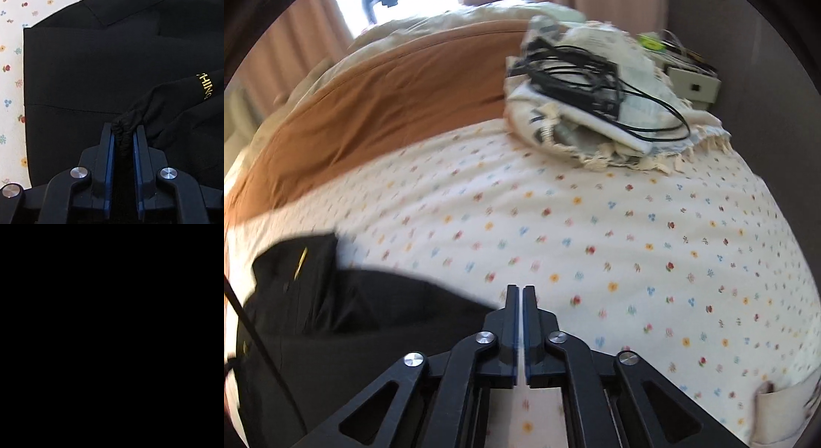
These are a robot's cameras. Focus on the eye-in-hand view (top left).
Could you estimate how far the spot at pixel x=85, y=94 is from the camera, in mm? 158 millimetres
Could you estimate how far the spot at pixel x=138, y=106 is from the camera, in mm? 157 millimetres
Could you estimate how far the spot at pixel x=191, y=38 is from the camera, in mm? 188 millimetres
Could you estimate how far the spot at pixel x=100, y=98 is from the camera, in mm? 158 millimetres
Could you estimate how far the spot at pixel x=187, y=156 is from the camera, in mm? 146 millimetres
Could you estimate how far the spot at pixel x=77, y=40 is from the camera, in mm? 170 millimetres
